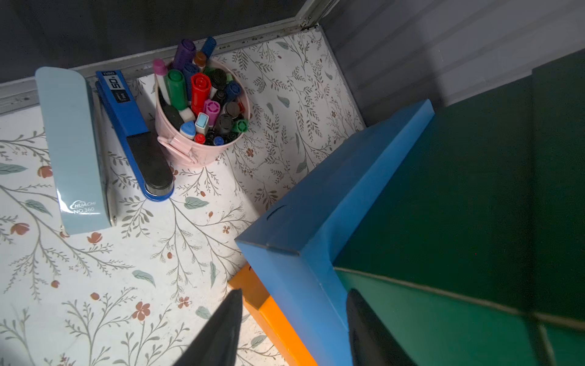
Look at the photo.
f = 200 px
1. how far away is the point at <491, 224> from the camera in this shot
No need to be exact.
I'd say 3 in.
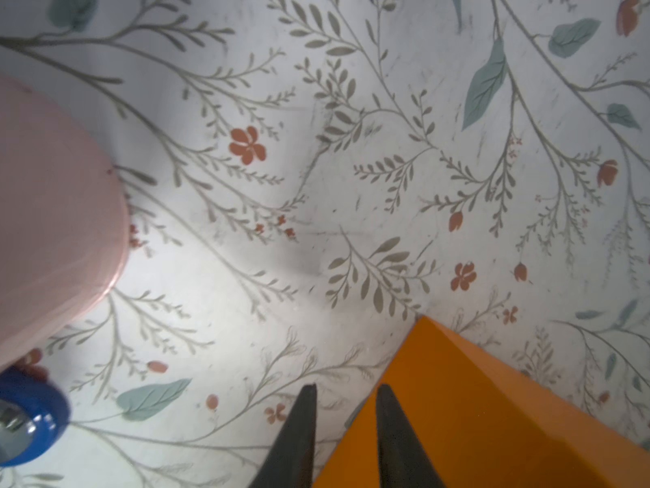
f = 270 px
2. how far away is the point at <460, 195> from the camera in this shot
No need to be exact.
I'd say 5 in.
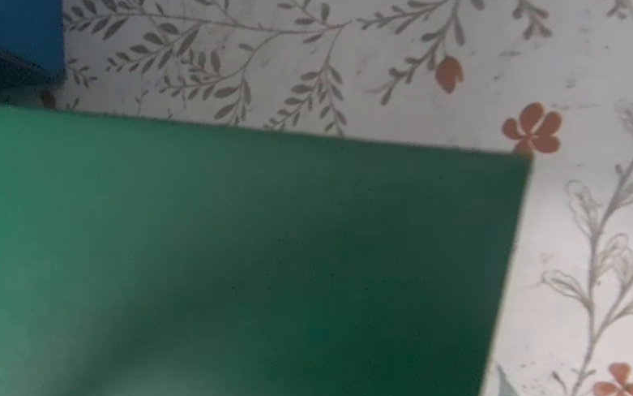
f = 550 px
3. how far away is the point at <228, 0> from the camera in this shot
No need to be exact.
I'd say 9 in.
